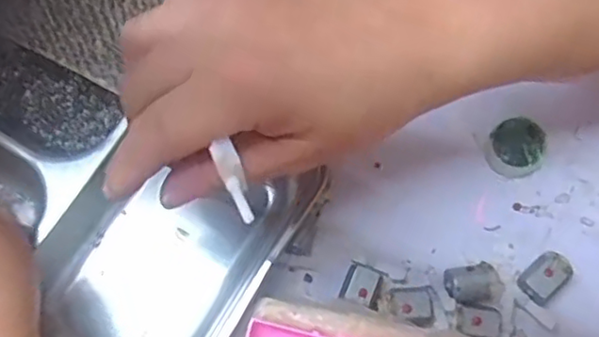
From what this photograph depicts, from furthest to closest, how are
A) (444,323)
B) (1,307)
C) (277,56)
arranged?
(444,323) > (1,307) > (277,56)

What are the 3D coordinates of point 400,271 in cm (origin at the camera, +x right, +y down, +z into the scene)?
(5.6, 5.7, 35.5)

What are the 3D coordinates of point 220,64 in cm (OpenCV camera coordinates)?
(-2.7, -3.5, 21.6)

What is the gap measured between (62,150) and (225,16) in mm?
169

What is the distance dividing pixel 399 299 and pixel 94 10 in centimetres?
22.9

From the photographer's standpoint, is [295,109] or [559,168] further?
[559,168]

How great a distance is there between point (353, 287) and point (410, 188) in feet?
0.232

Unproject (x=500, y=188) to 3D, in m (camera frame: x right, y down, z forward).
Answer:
(0.117, 0.012, 0.371)

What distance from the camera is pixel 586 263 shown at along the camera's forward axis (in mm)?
358

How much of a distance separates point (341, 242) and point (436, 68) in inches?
5.97

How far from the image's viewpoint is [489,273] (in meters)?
0.339

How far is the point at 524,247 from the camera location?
0.361 m

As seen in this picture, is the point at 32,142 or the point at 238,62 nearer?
the point at 238,62

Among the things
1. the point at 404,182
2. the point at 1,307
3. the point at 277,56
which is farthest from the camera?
the point at 404,182

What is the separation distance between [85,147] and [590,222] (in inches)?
11.38

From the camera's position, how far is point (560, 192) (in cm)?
37.1

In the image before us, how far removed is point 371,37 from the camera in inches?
8.99

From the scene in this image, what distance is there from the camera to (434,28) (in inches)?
9.21

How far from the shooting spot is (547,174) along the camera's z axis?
374 mm

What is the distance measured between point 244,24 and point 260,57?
0.015 meters

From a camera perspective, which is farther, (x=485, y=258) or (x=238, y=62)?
(x=485, y=258)

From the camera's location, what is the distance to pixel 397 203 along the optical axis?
14.44 inches

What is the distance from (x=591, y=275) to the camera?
0.356 meters
